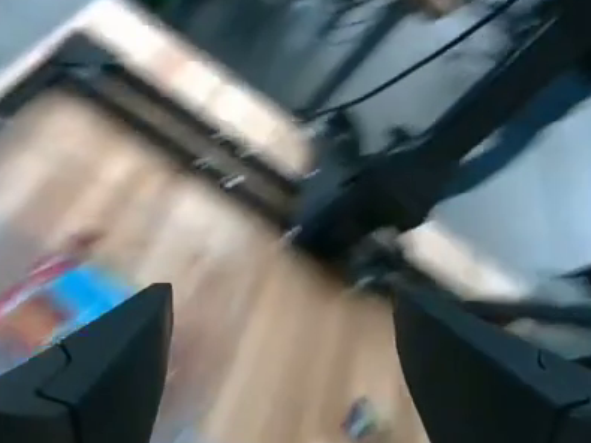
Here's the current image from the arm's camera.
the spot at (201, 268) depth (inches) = 19.0
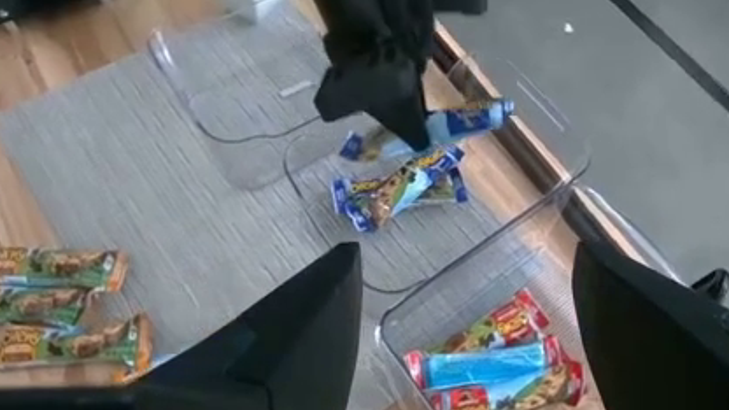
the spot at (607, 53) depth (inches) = 76.7
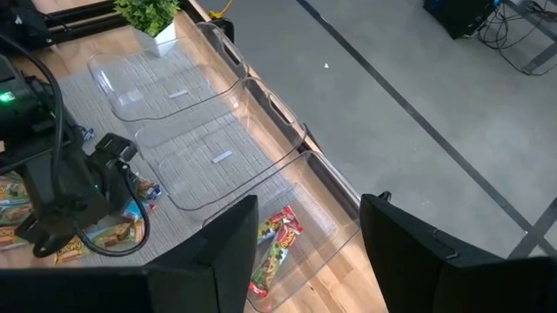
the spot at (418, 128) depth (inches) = 75.4
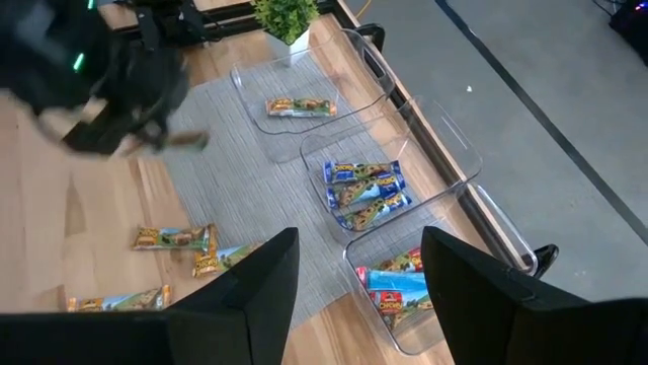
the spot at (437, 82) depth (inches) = 78.6
